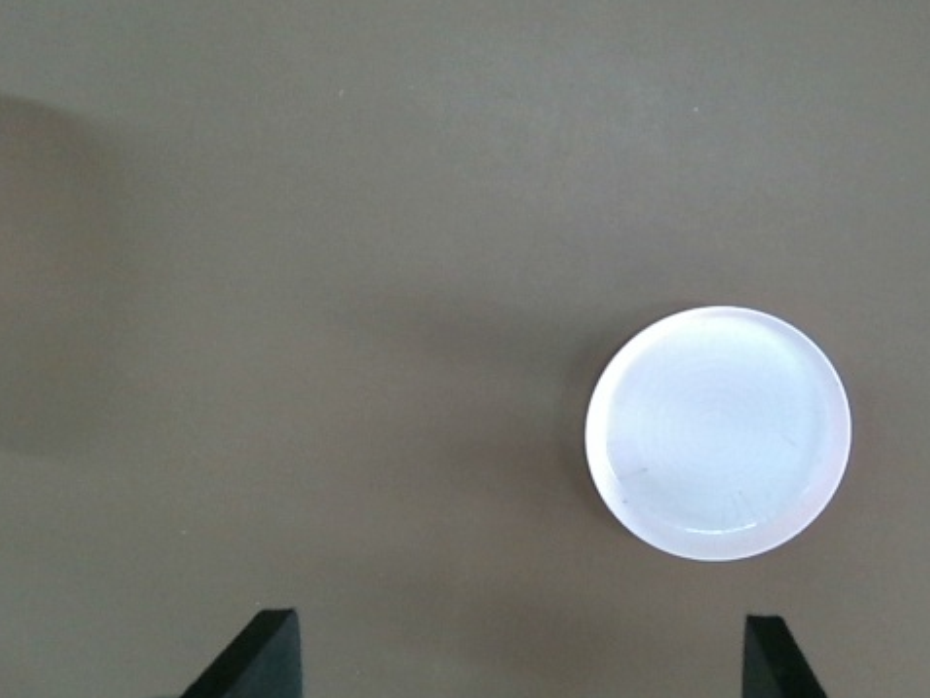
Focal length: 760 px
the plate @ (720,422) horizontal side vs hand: Right
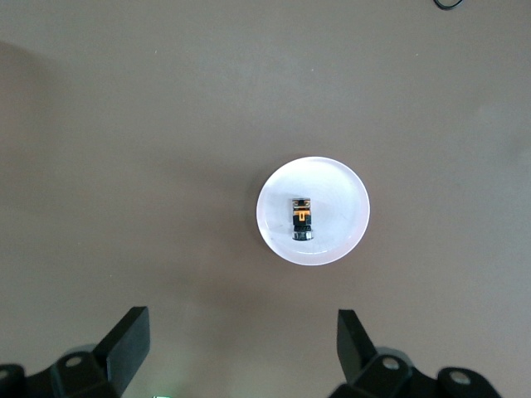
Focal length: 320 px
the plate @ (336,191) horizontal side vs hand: Right
